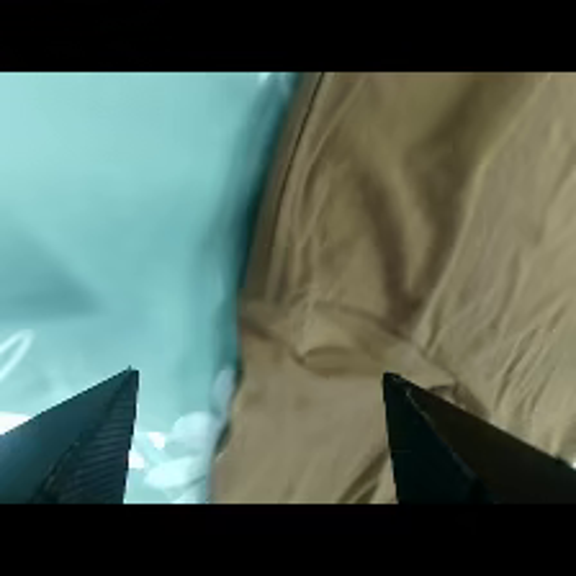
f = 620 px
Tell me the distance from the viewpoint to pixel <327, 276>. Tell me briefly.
That's 252 mm.
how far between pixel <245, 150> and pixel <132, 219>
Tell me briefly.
That's roughly 43 mm.
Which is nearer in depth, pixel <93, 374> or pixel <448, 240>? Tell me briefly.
That's pixel <93, 374>.
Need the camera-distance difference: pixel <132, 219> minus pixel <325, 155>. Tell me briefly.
Depth difference is -41 mm.
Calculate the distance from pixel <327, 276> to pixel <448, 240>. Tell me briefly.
The distance is about 85 mm.
